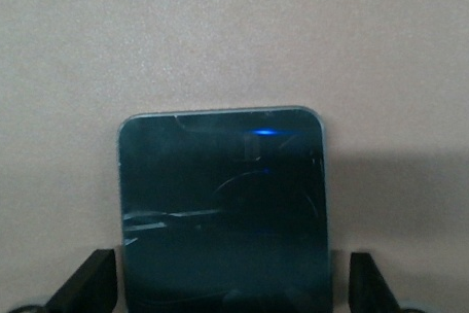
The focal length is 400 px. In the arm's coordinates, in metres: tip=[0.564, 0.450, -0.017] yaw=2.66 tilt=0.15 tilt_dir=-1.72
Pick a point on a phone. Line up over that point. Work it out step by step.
Phone: pixel (226, 262)
Spot straight below the gripper: (236, 261)
Error right in the image ≈ -0.001 m
Error up in the image ≈ 0.008 m
Image right, in the arm's axes = (cos(yaw), sin(yaw)) = (cos(2.66), sin(2.66)) = (-0.886, 0.463)
Image up, in the arm's axes = (-sin(yaw), cos(yaw)) = (-0.463, -0.886)
Move = error right * image right + error up * image up = -0.001 * (-0.886, 0.463) + 0.008 * (-0.463, -0.886) = (-0.003, -0.008) m
Target = tip + move = (0.564, 0.450) + (-0.003, -0.008) = (0.561, 0.442) m
Distance to move = sqrt((-0.003)^2 + (-0.008)^2) = 0.009 m
Lined up to begin with (within 0.02 m)? 0.009 < 0.02, so yes
